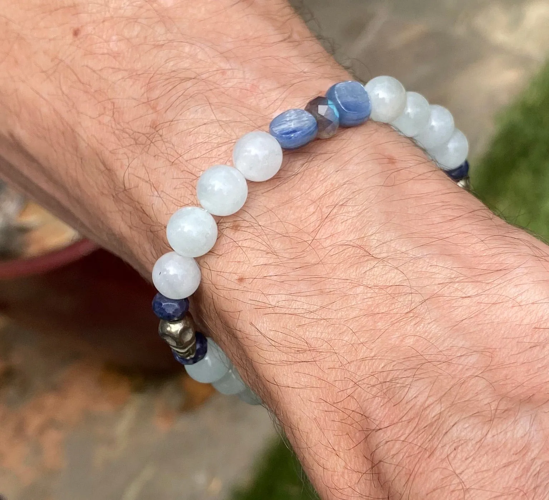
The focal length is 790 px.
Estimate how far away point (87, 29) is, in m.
0.15
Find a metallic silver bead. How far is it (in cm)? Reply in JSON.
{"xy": [179, 336], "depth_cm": 13.9}
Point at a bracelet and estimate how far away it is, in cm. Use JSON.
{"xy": [264, 166], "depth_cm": 13.1}
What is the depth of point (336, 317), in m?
0.12
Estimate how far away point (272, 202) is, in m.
0.13
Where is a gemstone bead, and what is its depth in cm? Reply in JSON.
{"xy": [257, 156], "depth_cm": 13.0}
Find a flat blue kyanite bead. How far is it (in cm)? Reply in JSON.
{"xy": [293, 128], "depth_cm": 13.2}
